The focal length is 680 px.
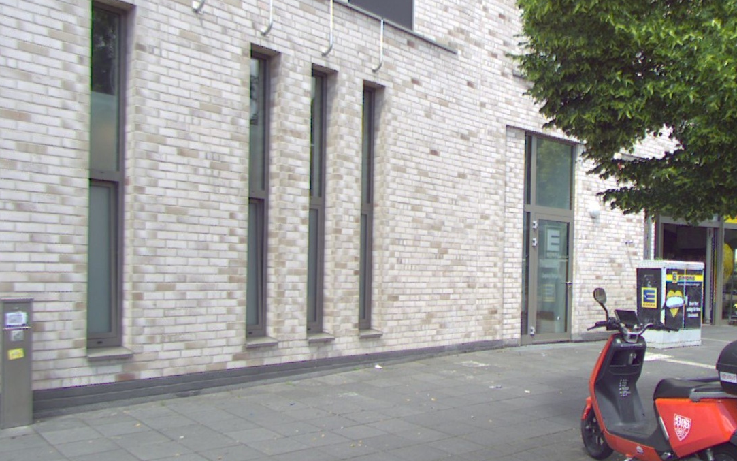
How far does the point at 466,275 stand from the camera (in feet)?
34.5

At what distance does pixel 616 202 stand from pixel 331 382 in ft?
12.5

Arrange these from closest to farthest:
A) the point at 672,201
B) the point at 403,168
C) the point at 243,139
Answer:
the point at 672,201 < the point at 243,139 < the point at 403,168

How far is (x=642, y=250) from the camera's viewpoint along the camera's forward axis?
13.8 metres

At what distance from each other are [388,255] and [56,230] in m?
4.33

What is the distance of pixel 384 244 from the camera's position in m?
9.21

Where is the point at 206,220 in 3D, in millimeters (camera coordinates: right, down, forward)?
(-1702, -91, 7271)

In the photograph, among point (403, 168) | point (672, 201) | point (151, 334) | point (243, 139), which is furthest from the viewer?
point (403, 168)

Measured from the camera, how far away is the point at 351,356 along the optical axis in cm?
872

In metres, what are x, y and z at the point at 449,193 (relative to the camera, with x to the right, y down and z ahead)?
(1.24, -0.55, 10.28)

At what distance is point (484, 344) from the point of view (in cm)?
1071

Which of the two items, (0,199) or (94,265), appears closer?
(0,199)

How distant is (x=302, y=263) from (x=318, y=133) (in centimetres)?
175

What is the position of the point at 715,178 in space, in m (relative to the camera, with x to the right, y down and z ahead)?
(2.55, -0.37, 4.86)

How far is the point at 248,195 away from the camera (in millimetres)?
7834

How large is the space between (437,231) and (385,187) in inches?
50.1

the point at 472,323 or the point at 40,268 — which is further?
the point at 472,323

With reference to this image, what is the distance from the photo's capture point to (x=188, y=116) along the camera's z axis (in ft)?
23.5

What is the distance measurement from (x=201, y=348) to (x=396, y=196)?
3513 millimetres

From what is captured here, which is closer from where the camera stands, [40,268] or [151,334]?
[40,268]

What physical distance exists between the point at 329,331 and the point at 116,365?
2813 millimetres

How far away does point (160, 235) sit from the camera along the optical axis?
693 cm

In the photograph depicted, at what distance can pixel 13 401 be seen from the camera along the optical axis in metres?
5.68
